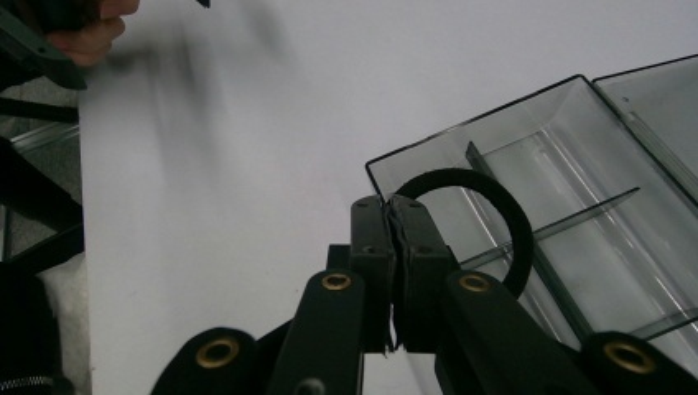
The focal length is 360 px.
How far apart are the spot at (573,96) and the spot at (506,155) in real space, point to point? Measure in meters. 0.047 m
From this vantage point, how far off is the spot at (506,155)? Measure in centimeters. 21.8 cm
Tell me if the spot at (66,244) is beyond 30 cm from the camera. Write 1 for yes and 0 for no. 1
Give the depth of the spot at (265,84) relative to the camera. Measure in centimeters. 28.1 cm
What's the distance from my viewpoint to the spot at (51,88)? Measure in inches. 61.1 in
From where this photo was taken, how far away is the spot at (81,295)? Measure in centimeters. 35.0 cm
